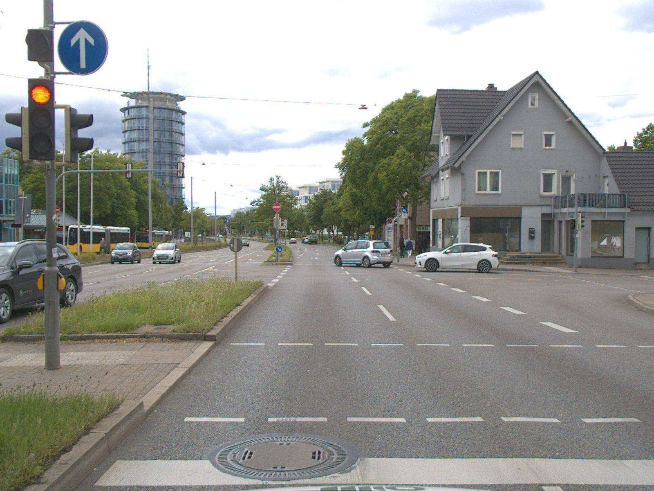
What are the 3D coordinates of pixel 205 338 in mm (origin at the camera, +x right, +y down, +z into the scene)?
(-1792, 1314, 9770)

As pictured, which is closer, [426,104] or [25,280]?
[25,280]

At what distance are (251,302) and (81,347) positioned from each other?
5473 millimetres

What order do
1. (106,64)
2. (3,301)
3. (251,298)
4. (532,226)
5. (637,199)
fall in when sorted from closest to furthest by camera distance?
(106,64), (3,301), (251,298), (637,199), (532,226)

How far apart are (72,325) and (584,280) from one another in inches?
1019

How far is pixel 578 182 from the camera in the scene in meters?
43.8

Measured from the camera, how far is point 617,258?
39.8m

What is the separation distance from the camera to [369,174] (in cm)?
6022

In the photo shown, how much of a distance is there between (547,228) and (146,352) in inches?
1567

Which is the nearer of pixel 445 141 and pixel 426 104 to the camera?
pixel 445 141

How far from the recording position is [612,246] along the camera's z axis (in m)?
39.9

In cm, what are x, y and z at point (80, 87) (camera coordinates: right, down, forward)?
(-279, -170, 749)

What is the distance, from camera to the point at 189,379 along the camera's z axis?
7326 millimetres

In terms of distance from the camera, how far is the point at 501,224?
1729 inches

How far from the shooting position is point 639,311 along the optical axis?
15497 mm

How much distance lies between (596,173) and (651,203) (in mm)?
4961

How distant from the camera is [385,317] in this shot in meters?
13.5

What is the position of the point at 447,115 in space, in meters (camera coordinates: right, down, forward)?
(8.68, -8.90, 47.28)

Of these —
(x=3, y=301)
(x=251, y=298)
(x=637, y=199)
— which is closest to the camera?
(x=3, y=301)

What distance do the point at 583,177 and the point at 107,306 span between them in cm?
3898

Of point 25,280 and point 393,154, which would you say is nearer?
point 25,280

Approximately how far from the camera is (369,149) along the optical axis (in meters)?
61.0

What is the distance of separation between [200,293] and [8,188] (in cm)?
5745
